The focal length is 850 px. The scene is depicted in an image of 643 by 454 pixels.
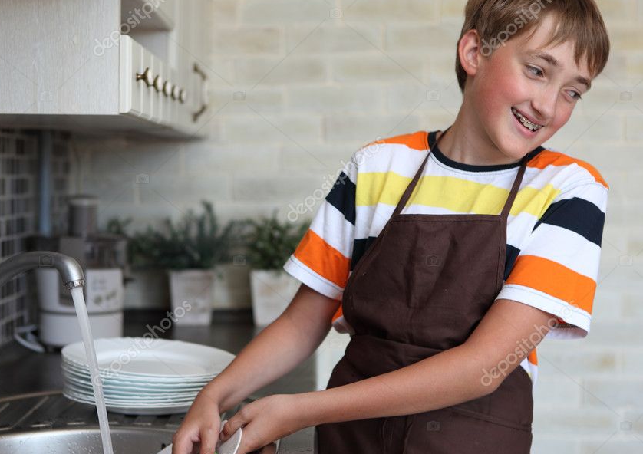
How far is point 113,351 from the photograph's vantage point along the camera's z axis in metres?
1.58

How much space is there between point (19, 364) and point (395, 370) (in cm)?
99

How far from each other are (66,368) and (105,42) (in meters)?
0.54

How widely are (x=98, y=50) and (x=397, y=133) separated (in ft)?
3.99

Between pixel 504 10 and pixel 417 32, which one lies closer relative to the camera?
pixel 504 10

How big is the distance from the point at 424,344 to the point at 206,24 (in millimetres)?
1384

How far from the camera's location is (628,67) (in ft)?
7.56

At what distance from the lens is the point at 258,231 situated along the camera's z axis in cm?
228

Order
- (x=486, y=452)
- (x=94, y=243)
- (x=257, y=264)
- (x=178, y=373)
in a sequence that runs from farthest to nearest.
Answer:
(x=257, y=264)
(x=94, y=243)
(x=178, y=373)
(x=486, y=452)

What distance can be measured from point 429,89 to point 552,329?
137 cm

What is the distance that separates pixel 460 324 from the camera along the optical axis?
41.6 inches

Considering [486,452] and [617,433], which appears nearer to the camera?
[486,452]

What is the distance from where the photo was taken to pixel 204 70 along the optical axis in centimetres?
219

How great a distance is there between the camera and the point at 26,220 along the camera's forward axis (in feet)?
6.65

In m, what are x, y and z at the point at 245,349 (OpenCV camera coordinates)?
(-0.11, 0.17, 1.18)

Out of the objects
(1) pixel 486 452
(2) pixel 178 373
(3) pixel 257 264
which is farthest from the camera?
(3) pixel 257 264

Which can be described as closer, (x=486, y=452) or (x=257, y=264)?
(x=486, y=452)

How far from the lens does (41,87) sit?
48.6 inches

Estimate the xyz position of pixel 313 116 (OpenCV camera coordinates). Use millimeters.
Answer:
(-22, -305, 2334)

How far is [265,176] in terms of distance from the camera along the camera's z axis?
236 centimetres

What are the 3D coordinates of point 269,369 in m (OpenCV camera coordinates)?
(-0.07, 0.19, 1.16)

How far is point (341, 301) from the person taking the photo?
120 cm

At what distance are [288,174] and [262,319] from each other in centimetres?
41
